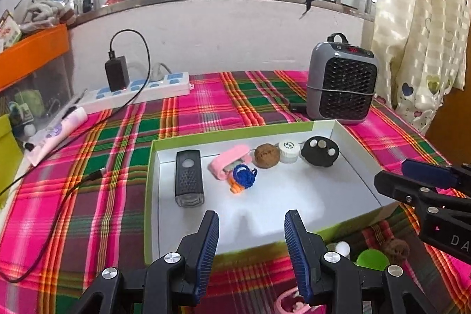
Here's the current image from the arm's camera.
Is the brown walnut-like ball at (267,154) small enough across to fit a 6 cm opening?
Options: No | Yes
Yes
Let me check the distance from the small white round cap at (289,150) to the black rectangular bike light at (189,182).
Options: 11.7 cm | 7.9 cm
11.7 cm
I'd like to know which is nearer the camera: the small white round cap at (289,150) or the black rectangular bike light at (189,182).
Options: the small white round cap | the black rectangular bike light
the black rectangular bike light
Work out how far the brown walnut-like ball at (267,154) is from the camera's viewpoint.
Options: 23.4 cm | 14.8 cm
23.4 cm
